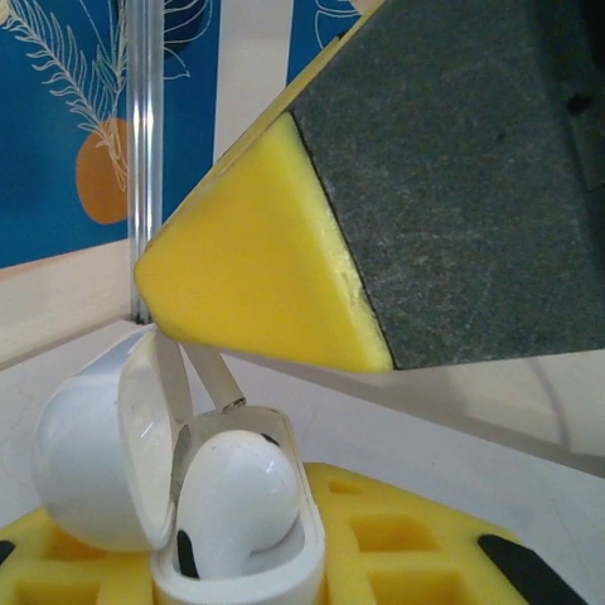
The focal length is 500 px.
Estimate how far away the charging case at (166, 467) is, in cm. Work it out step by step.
True span ~ 3.6 cm
Opposite edges: (60, 387), (320, 582)
Span in pixels = sqrt((320 - 60)**2 + (582 - 387)**2) = 325 px
Depth = focal length * true span / span in pixels = 500 * 3.6 / 325 = 5.5 cm
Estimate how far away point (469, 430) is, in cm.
65.0
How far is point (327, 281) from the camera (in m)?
0.058
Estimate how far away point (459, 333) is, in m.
0.061
